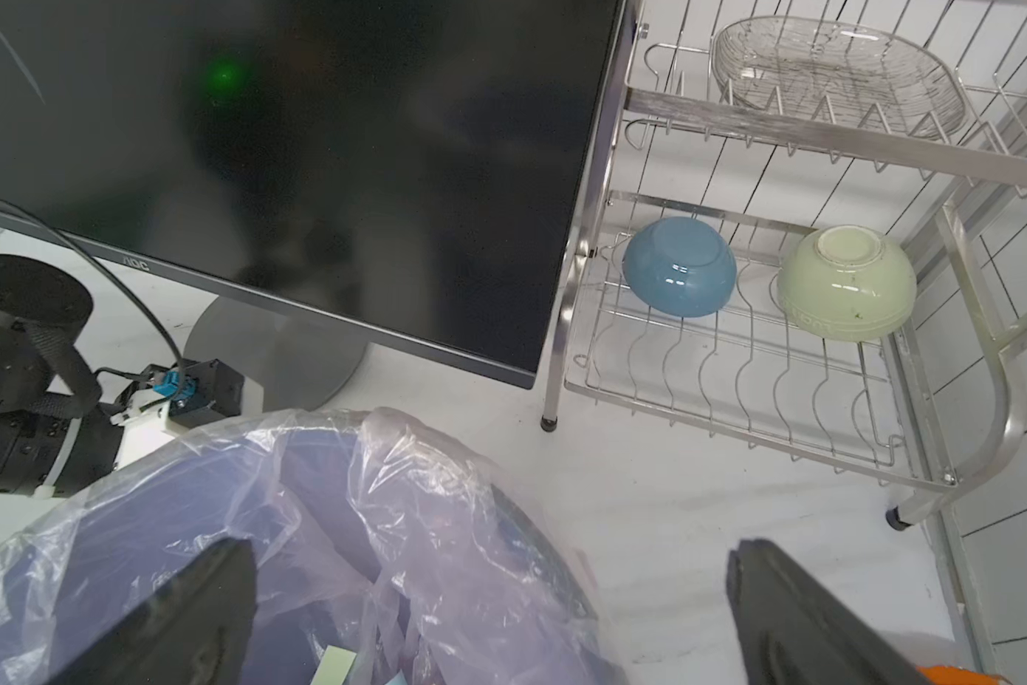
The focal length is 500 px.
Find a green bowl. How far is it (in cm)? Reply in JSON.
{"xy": [846, 276], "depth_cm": 45.0}
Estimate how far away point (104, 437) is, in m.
0.306
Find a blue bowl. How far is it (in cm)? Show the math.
Position in the image: (678, 264)
Edge pixels: (646, 303), (717, 232)
Size in pixels = sqrt((717 - 646)^2 + (303 - 232)^2) = 100 px
Actual size ≈ 10.1 cm
Distance = focal length * actual size / size in pixels = 500 * 10.1 / 100 = 50.5 cm
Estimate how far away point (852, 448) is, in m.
0.474
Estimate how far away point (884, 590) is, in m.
0.406
